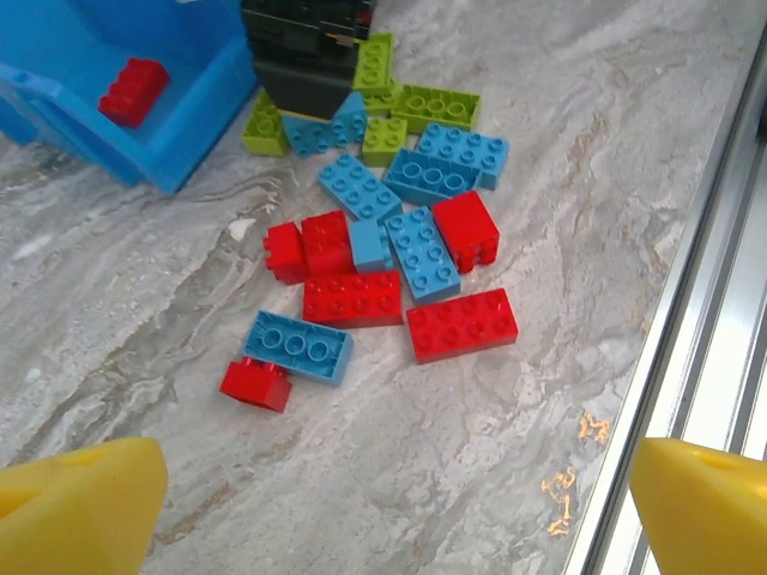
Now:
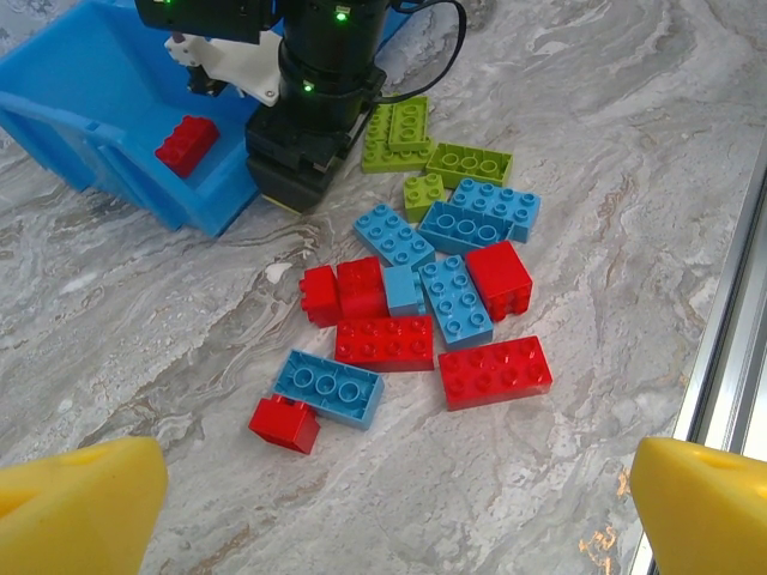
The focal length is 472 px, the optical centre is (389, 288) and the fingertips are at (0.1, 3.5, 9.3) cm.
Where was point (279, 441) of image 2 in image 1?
[252, 402]
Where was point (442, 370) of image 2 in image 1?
[411, 326]
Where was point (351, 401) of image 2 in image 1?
[321, 360]
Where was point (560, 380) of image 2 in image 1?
[526, 330]
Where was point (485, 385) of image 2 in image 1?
[453, 338]
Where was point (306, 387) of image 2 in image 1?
[275, 348]
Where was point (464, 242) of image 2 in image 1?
[431, 192]
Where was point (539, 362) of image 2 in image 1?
[506, 314]
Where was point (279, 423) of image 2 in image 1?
[250, 385]
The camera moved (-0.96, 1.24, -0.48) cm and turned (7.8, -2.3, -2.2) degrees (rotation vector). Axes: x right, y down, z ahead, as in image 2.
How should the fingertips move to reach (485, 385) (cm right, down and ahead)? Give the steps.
Same point in image 1: (453, 338)
Lens distortion: small
Corrected for the turn = (453, 338) rotated by (-7.8, 2.3, 2.2) degrees = (471, 408)
Shift in y = 408 - 385 = 23 px
Pixels from centre = 408 - 288 = 120 px
Depth = (focal length × move down - pixels from centre × move ahead) / shift = (472 × 1.24 - 120 × (-0.48)) / 23 = (585.28 - (-57.6)) / 23 = 642.88 / 23 = 28.0 cm
Right of the camera = (x - centre x) × depth / focal length = (485 - 389) × 28.0 / 472 = 5.7 cm
Down from the camera = (y - centre y) × depth / focal length = (385 - 288) × 28.0 / 472 = 5.8 cm
Offset = (right, down, depth) - fingertips = (5.7, 5.8, 28.0) - (0.1, 3.5, 9.3) = (5.6, 2.3, 18.7) cm
Would closing now pinch that exact spot? no
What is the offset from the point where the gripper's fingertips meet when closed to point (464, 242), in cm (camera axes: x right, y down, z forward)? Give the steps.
Same point in image 1: (431, 192)
Lens distortion: small
Corrected for the turn = (431, 192) rotated by (-7.8, 2.3, 2.2) degrees = (452, 259)
Shift in y = 259 - 242 = 17 px
Pixels from centre = 259 - 288 = -29 px
Depth = (focal length × move down - pixels from centre × move ahead) / shift = (472 × 1.24 - (-29) × (-0.48)) / 17 = (585.28 - 13.92) / 17 = 571.36 / 17 = 33.6 cm
Right of the camera = (x - centre x) × depth / focal length = (464 - 389) × 33.6 / 472 = 5.3 cm
Down from the camera = (y - centre y) × depth / focal length = (242 - 288) × 33.6 / 472 = -3.3 cm
Offset = (right, down, depth) - fingertips = (5.3, -3.3, 33.6) - (0.1, 3.5, 9.3) = (5.2, -6.8, 24.3) cm
Would closing now pinch that exact spot? no
